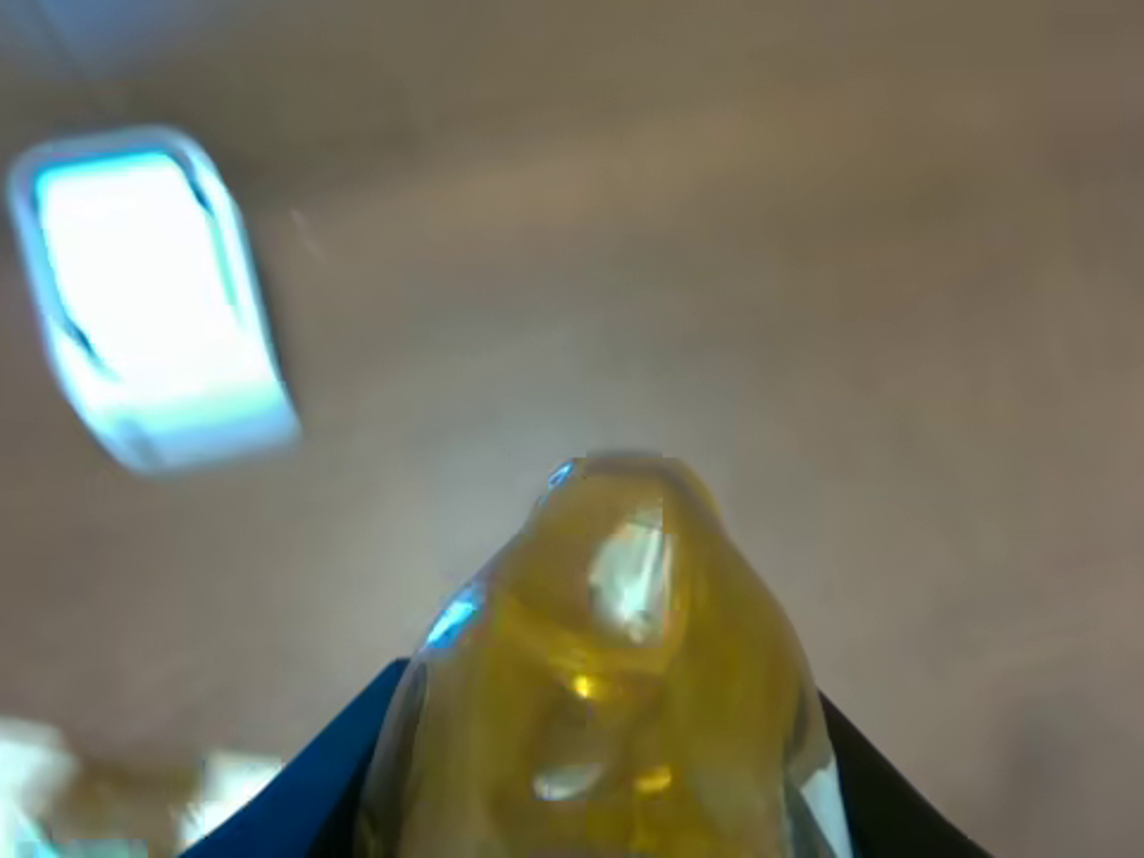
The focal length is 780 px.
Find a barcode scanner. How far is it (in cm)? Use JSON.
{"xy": [146, 296], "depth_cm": 35.1}
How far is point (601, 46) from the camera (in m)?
0.49
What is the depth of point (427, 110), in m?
0.47
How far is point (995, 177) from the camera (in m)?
0.52
